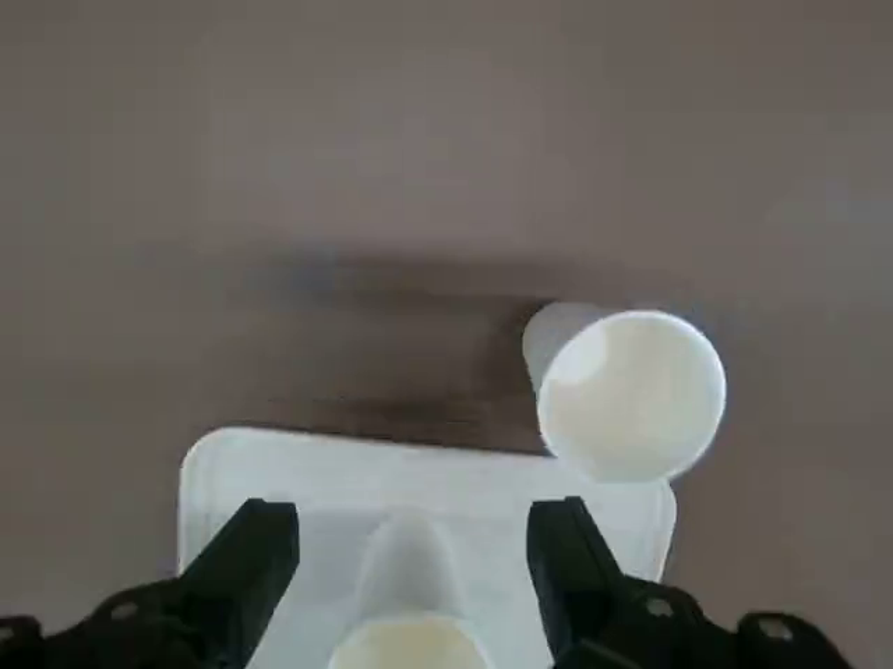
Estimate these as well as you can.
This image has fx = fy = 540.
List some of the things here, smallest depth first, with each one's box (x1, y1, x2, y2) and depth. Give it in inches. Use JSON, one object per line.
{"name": "white cup", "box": [328, 514, 491, 669], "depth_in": 9.2}
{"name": "white cup", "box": [523, 302, 726, 482], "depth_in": 11.0}
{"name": "white plastic tray", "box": [179, 428, 675, 669], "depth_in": 13.1}

